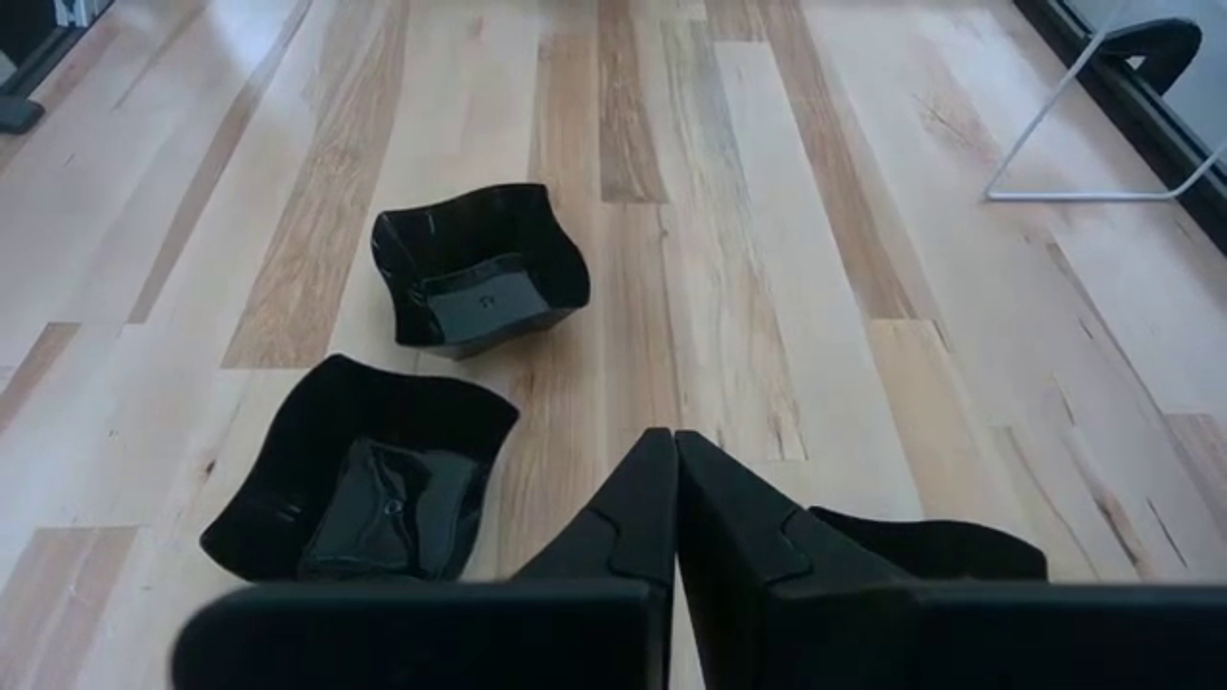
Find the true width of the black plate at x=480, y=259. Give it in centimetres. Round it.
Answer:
~9 centimeters
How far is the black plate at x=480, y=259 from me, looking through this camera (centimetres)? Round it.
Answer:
~32 centimeters
